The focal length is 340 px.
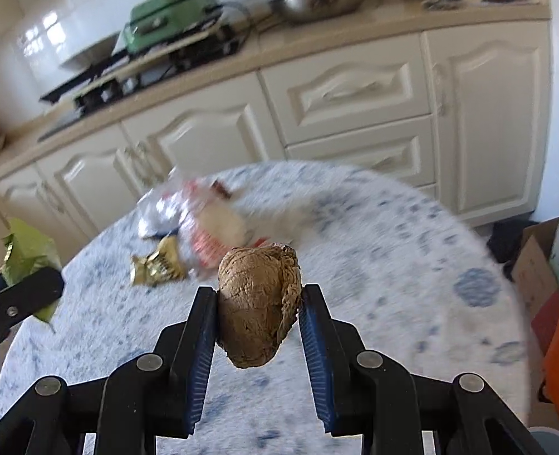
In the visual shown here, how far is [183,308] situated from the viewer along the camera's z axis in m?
0.325

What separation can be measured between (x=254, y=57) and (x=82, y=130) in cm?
54.1

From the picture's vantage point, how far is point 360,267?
0.298 meters

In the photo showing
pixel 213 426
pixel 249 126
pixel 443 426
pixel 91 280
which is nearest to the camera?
pixel 443 426

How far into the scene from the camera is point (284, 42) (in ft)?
2.404

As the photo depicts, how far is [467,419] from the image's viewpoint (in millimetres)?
59

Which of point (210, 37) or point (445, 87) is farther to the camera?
point (210, 37)

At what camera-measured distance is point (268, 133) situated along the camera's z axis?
853 millimetres

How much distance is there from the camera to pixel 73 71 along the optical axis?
93.7 cm

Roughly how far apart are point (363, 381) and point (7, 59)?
195.5 centimetres

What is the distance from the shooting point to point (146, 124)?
84.1cm

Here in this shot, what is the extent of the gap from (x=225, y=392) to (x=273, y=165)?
313mm

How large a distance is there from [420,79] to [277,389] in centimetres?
76.8

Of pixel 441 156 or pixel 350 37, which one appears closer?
pixel 350 37

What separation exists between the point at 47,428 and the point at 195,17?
95.2 centimetres

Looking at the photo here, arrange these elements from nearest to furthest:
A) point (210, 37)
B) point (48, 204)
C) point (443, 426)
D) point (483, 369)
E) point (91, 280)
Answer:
point (443, 426), point (483, 369), point (91, 280), point (210, 37), point (48, 204)

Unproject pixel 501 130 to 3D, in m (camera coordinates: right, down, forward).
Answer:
(0.639, -0.262, 0.807)

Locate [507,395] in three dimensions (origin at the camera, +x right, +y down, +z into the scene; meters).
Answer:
(0.153, 0.113, 0.172)

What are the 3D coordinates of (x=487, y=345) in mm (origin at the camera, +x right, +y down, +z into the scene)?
(150, 86, 205)

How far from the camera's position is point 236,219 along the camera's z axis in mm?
353

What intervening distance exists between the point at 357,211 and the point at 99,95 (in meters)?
1.026

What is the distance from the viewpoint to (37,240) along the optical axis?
144mm

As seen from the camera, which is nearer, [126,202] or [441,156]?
[441,156]
